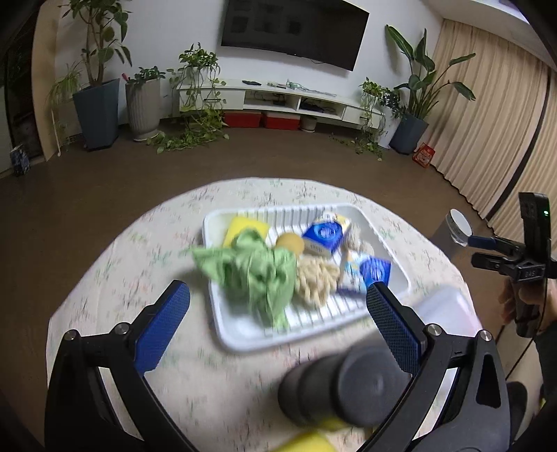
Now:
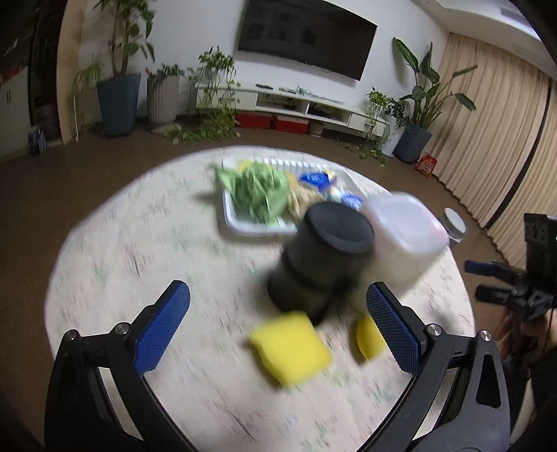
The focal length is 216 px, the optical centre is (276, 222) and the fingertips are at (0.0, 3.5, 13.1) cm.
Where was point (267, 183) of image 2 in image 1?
[266, 277]
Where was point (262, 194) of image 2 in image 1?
[261, 292]
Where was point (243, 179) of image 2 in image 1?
[233, 266]
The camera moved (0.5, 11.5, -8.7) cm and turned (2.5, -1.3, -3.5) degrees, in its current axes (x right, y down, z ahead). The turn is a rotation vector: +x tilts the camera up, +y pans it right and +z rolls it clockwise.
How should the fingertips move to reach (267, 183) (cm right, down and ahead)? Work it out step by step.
In image 1: (266, 277)
Lens distortion: small
Without the rotation = (266, 277) rotated by (-2.5, 1.3, 3.5) degrees = (267, 287)
Disparity in y = 287 − 183 = 104 px
Pixels from centre = 287 − 222 = 65 px
Depth = (focal length × move down − pixels from centre × move ahead) / disparity = (216 × 11.5 − 65 × (-8.7)) / 104 = (2484 − (-565.5)) / 104 = 3049.5 / 104 = 29.3 cm
Right of the camera = (x − centre x) × depth / focal length = (267 − 276) × 29.3 / 216 = -1.2 cm
Down from the camera = (y − centre y) × depth / focal length = (183 − 222) × 29.3 / 216 = -5.3 cm
Offset = (right, down, depth) − fingertips = (-1.2, -5.3, 29.3) − (0.0, 3.5, 13.1) = (-1.2, -8.8, 16.2) cm
Is that point where the fingertips would close? no
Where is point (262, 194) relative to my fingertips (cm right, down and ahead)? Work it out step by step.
In image 1: (261, 292)
Lens distortion: small
Without the rotation = (261, 292) rotated by (-2.5, 1.3, 3.5) degrees = (261, 302)
Disparity in y = 302 − 194 = 108 px
Pixels from centre = 302 − 222 = 80 px
Depth = (focal length × move down − pixels from centre × move ahead) / disparity = (216 × 11.5 − 80 × (-8.7)) / 108 = (2484 − (-696)) / 108 = 3180 / 108 = 29.4 cm
Right of the camera = (x − centre x) × depth / focal length = (262 − 276) × 29.4 / 216 = -1.9 cm
Down from the camera = (y − centre y) × depth / focal length = (194 − 222) × 29.4 / 216 = -3.8 cm
Offset = (right, down, depth) − fingertips = (-1.9, -3.8, 29.4) − (0.0, 3.5, 13.1) = (-1.9, -7.3, 16.3) cm
Is that point where the fingertips would close? no
